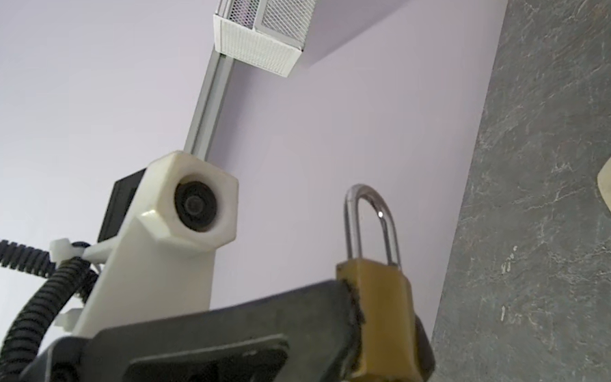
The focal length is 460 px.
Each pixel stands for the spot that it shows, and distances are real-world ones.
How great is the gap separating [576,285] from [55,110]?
646 millimetres

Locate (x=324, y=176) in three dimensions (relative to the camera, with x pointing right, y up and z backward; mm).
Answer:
(34, 21, -688)

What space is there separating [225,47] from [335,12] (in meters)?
0.186

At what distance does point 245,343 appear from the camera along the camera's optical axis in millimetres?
110

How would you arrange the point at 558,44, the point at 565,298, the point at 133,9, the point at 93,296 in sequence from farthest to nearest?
the point at 133,9 > the point at 558,44 > the point at 565,298 > the point at 93,296

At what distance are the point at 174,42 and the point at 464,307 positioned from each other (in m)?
0.514

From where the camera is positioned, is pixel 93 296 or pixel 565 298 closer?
pixel 93 296

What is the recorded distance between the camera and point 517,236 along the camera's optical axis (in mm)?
489

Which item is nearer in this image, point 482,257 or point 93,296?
point 93,296

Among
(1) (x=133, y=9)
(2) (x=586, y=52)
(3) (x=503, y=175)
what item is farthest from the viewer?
(1) (x=133, y=9)

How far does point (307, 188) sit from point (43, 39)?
0.384 meters

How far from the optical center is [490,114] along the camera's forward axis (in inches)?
24.64

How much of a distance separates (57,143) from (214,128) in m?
0.193

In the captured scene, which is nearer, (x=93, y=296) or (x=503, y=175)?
(x=93, y=296)

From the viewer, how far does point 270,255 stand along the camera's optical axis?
2.229 ft

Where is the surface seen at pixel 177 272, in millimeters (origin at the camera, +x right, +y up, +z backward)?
(-47, -29, -188)

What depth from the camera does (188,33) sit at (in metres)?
0.669

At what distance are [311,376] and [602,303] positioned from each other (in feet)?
1.161

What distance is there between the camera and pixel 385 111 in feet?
2.283

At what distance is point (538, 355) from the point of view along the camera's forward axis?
40.9cm

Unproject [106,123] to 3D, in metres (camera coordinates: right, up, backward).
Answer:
(-0.253, 0.085, -0.658)

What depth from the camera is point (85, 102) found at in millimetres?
657

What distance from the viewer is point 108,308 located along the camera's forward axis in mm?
170
